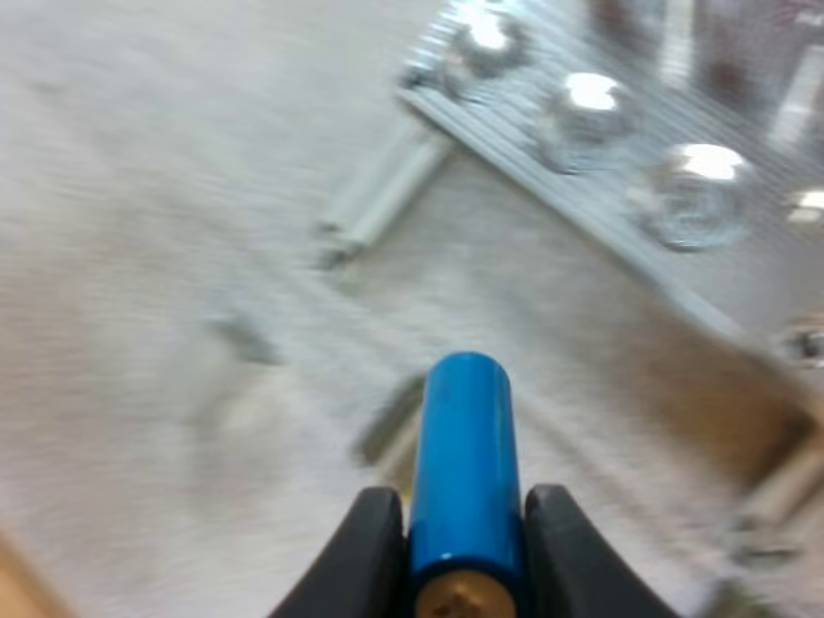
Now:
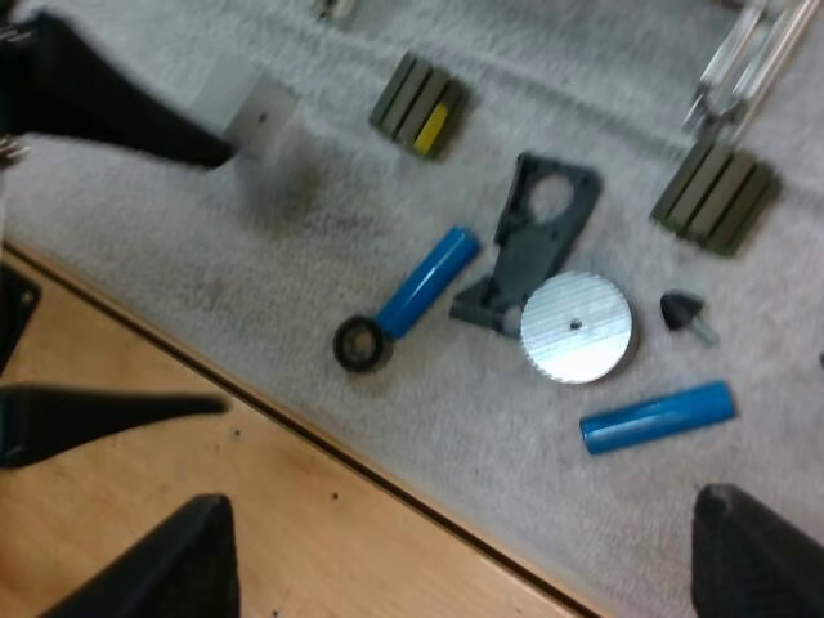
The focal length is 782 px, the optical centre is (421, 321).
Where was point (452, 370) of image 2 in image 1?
out of view
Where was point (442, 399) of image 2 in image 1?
out of view
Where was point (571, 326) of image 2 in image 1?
out of view
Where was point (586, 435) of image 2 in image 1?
out of view
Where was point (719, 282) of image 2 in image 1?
out of view
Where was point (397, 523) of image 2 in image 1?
out of view
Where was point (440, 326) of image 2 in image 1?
out of view
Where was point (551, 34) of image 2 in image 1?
[576, 369]
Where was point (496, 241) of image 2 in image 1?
out of view
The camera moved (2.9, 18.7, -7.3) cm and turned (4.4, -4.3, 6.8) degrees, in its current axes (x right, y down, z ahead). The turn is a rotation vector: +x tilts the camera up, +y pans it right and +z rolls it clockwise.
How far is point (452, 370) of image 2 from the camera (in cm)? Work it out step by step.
Same point in image 1: out of view, so can't triangulate
Depth: about 40.1 cm
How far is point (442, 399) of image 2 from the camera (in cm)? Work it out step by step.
Same point in image 1: out of view, so can't triangulate
Depth: about 40.1 cm
